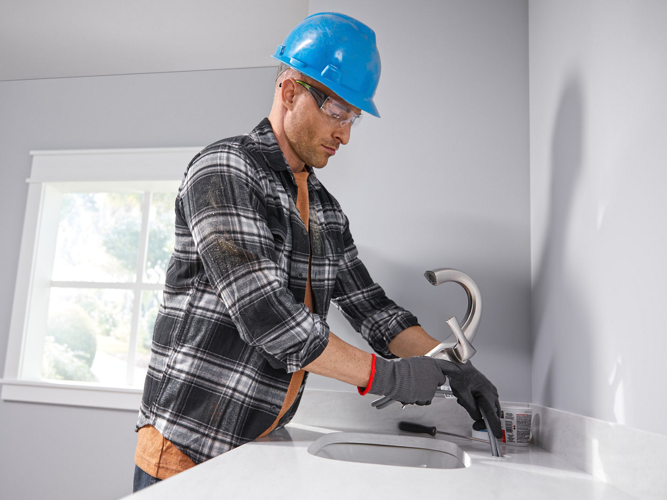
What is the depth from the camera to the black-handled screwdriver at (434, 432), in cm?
122.7
